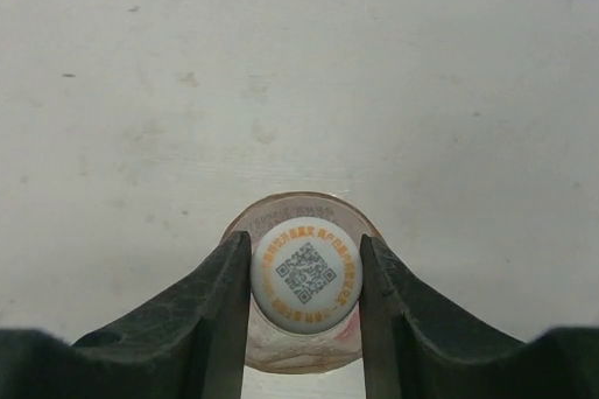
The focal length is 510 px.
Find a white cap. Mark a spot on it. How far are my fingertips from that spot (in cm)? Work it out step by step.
Where the fingertips would meet: pixel (304, 242), depth ~ 14.9 cm
White cap: pixel (305, 267), depth ~ 12.6 cm
Forward = object depth - fingertip depth = 12.6 - 14.9 = -2.3 cm
Right of the fingertips ~ 0.1 cm
Down from the fingertips ~ 0.4 cm
Straight-line distance = sqrt(forward**2 + right**2 + down**2) = sqrt((-2.3)**2 + 0.1**2 + 0.4**2) = 2.3 cm
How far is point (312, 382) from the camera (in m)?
0.441
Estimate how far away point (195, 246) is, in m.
0.466
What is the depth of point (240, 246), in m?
0.127
